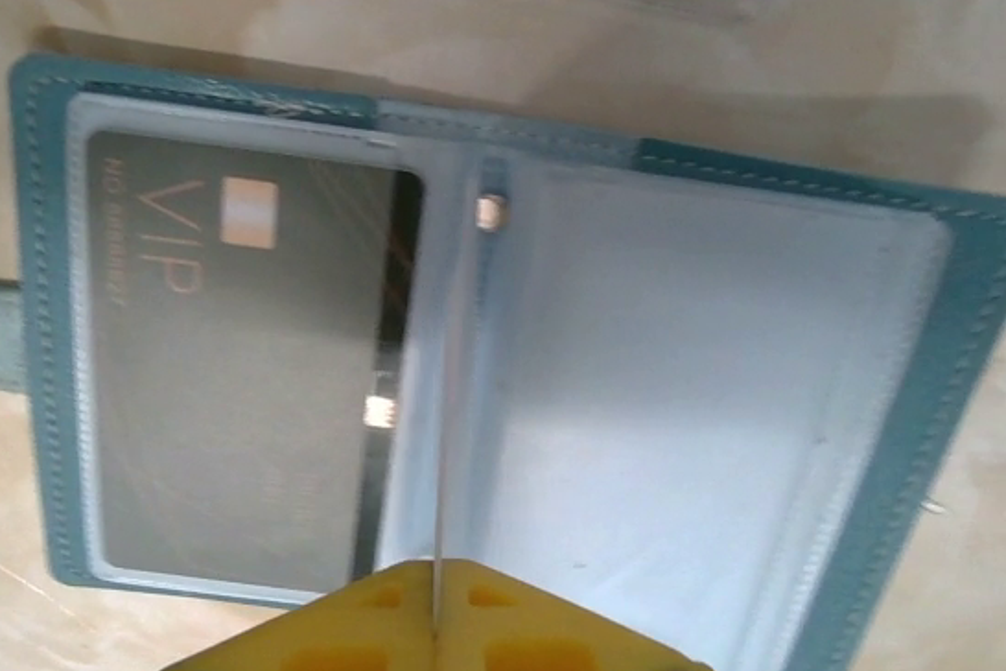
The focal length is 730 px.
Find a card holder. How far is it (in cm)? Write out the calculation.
Position in the image: (660, 378)
Endpoints: (28, 321), (934, 471)
Apparent size = √((934 - 28)² + (471 - 321)²) = 918 px
Actual size ≈ 16.6 cm
Distance = focal length × actual size / apparent size = 730 × 16.6 / 918 = 13.2 cm
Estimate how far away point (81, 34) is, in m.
0.12
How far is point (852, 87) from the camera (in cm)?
11.5
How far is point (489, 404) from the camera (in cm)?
13.0
